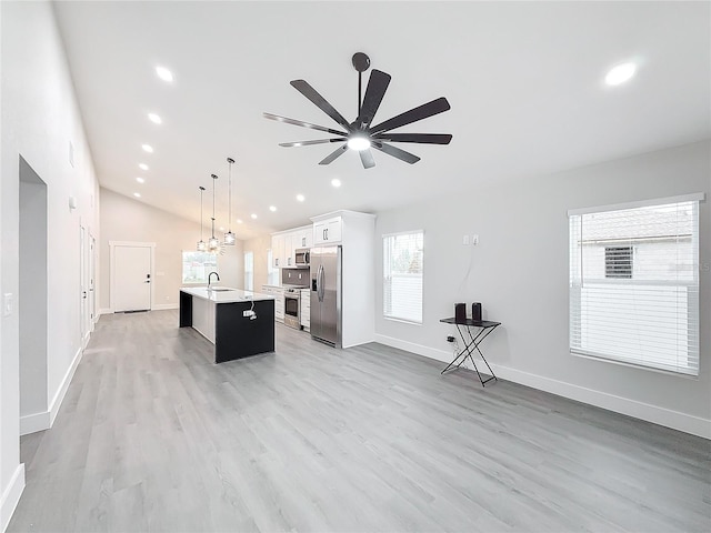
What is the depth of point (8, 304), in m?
1.776
